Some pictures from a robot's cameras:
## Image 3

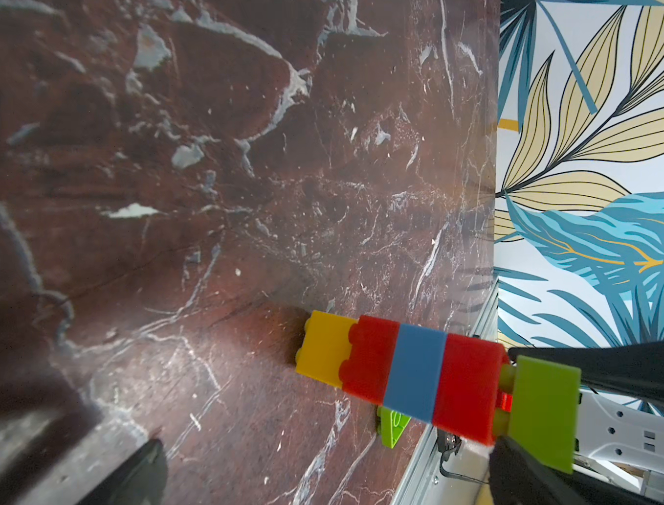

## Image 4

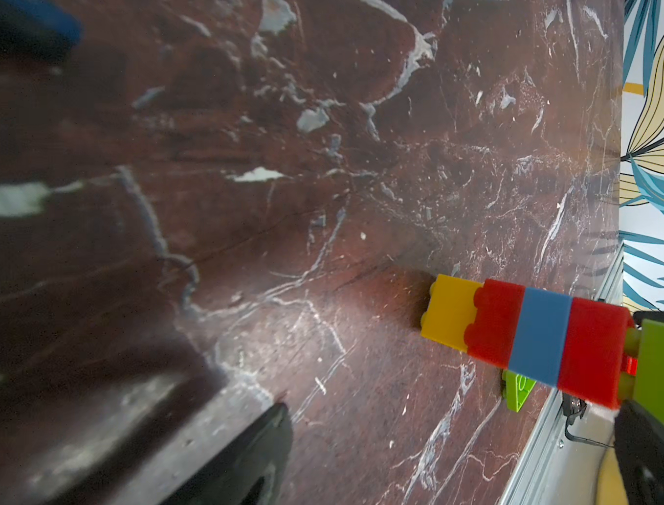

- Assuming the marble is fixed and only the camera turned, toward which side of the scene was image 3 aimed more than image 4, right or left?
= right
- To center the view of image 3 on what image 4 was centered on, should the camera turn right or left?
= left
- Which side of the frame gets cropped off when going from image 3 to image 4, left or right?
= right
